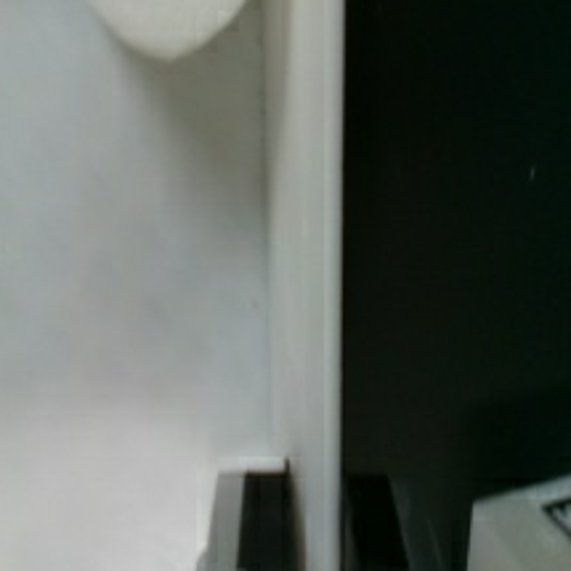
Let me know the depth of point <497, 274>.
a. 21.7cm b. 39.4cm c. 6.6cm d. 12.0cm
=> d
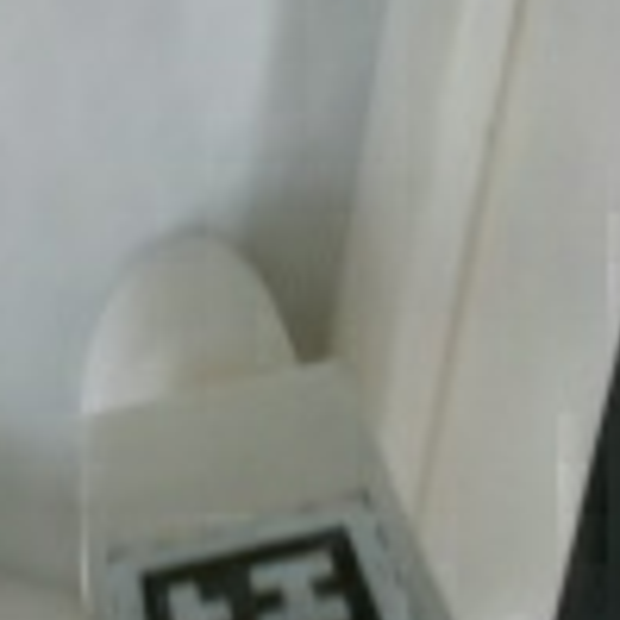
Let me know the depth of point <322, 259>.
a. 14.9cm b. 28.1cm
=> a
